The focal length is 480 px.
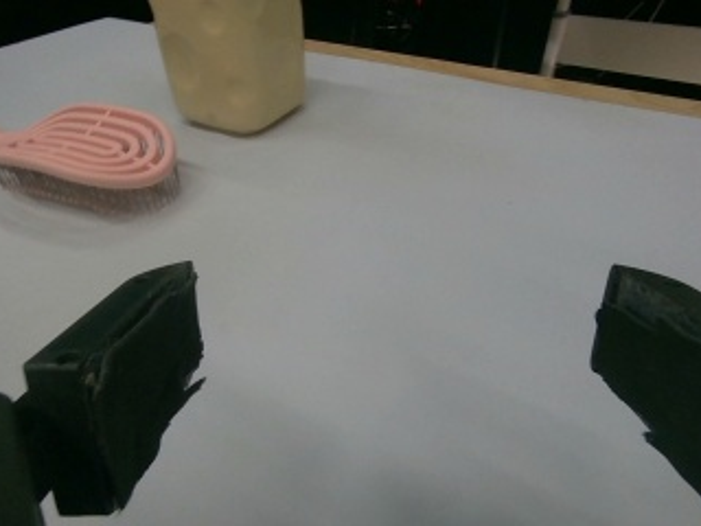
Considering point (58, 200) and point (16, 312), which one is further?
point (58, 200)

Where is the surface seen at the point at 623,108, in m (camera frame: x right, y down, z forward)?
(0.214, -0.121, 0.372)

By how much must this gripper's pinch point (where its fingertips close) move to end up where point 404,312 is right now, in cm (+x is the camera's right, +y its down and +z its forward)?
(1.6, 1.6, 10.0)

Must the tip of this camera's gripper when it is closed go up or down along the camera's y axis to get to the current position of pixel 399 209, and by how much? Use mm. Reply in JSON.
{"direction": "up", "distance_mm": 37}

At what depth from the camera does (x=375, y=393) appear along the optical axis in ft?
0.593

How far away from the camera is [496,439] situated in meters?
0.166

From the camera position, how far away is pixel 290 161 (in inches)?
12.52

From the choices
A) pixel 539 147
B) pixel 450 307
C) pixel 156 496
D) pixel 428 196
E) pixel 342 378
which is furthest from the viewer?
pixel 539 147

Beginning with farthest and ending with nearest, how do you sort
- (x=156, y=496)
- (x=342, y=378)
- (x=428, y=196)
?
1. (x=428, y=196)
2. (x=342, y=378)
3. (x=156, y=496)

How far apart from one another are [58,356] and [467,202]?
245 millimetres

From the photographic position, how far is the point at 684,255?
23.8cm

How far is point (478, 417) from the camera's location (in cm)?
17.2

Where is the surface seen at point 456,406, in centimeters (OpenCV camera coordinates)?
(3.9, 5.3, 17.6)

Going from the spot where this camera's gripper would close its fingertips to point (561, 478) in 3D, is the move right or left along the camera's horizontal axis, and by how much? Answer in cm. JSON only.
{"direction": "right", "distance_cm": 6.1}

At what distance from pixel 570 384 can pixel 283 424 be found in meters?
0.109

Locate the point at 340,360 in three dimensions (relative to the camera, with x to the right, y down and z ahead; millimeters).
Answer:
(-4, 39, 193)

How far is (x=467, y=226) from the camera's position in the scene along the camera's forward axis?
25.9 centimetres

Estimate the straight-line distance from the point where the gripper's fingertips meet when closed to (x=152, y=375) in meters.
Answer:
0.056

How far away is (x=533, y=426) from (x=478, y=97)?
0.305 metres

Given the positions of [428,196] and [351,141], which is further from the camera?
[351,141]

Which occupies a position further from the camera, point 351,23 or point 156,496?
point 351,23

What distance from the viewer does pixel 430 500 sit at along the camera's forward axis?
15.1 cm

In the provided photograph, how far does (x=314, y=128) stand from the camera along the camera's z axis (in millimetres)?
357

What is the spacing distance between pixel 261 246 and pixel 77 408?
19.1cm

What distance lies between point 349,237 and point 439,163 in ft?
0.323

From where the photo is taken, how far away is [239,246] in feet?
0.819

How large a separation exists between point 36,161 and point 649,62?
5.600 ft
